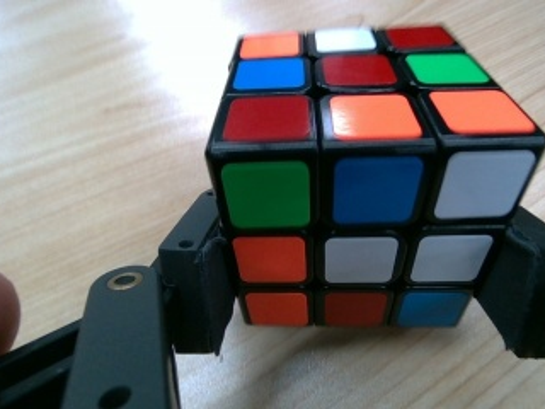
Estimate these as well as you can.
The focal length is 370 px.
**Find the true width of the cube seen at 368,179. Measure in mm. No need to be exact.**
roughly 55 millimeters

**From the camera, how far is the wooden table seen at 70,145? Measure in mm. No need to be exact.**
roughly 156 millimeters

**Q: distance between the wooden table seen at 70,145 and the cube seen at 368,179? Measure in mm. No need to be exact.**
roughly 148 millimeters

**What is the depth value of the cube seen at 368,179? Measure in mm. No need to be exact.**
roughly 63 millimeters

